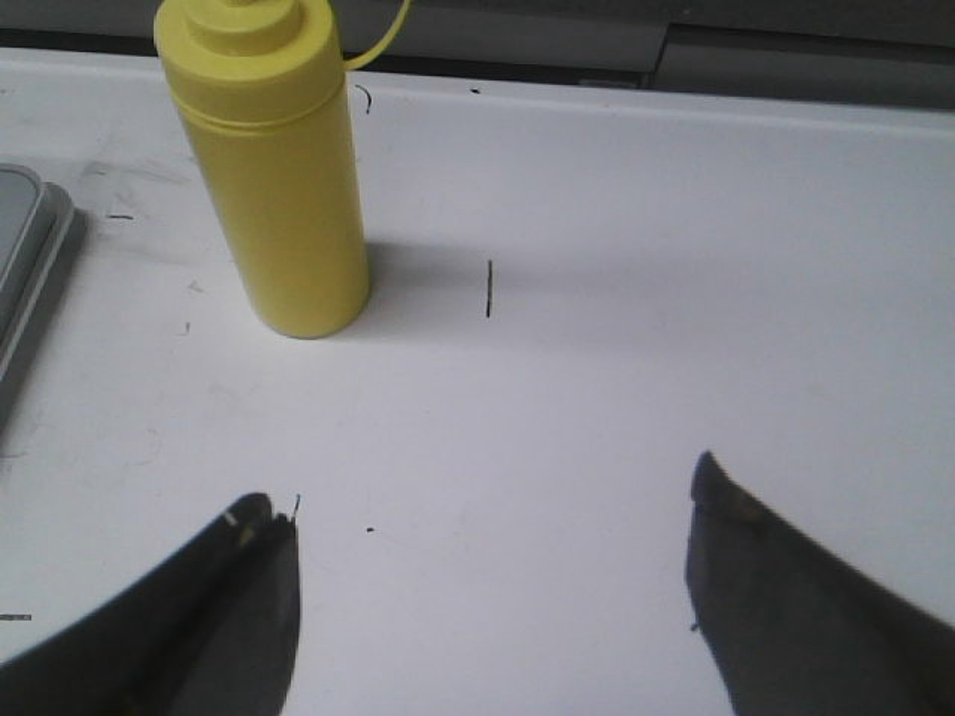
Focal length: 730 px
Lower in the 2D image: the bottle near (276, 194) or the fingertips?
The fingertips.
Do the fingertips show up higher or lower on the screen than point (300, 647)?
Higher.
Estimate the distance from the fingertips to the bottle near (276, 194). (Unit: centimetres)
20 centimetres.
